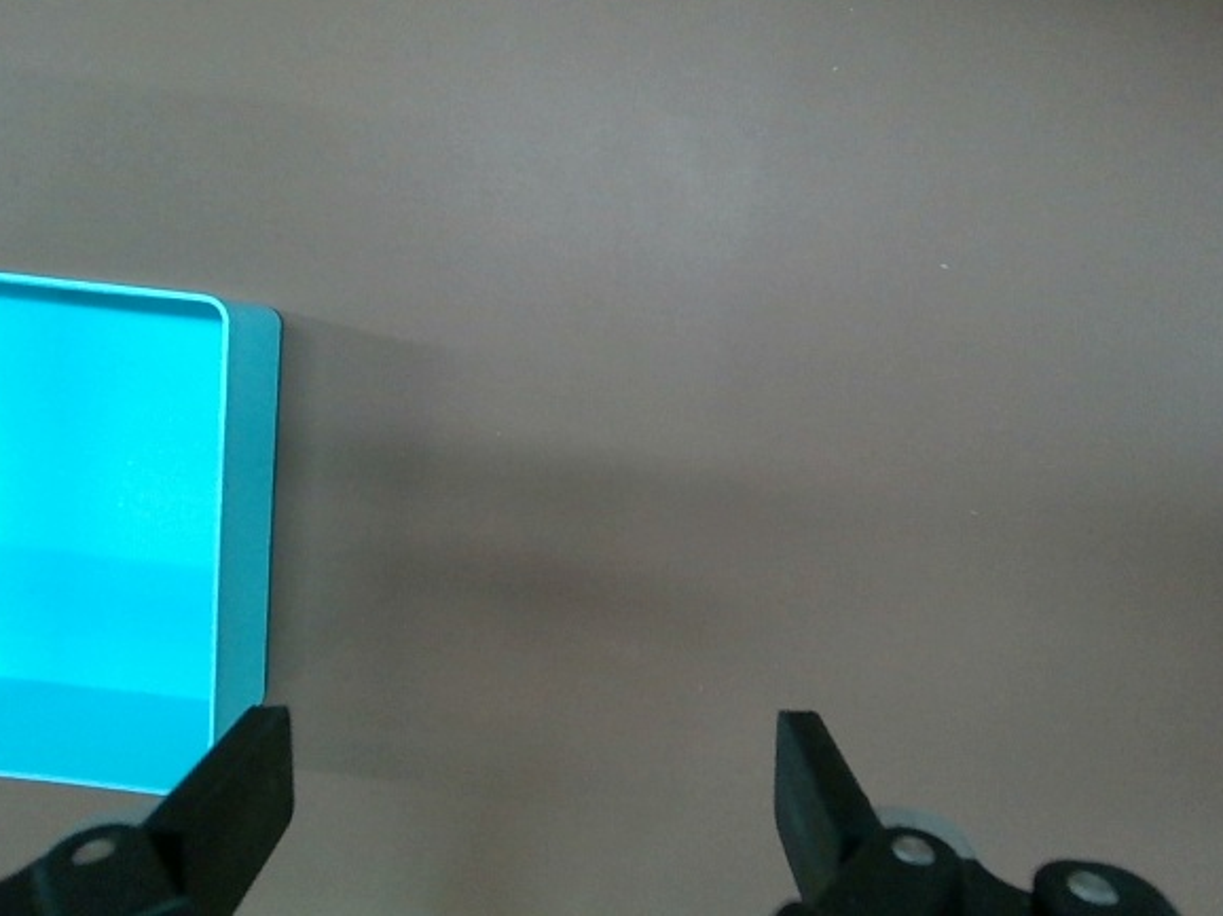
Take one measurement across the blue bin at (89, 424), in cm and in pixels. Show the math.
Real size ≈ 33.4 cm
Opposite edges: (71, 782), (93, 285)
Size in the image = √((93 - 71)² + (782 - 285)²) = 497 px
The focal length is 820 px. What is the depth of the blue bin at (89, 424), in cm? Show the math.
Distance = focal length · real size / size in the image = 820 · 33.4 / 497 = 55.1 cm
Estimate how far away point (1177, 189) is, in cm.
54.8
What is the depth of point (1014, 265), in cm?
55.8
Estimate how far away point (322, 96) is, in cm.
55.4
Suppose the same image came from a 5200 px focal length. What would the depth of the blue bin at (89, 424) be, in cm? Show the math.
Distance = focal length · real size / size in the image = 5200 · 33.4 / 497 = 349.5 cm
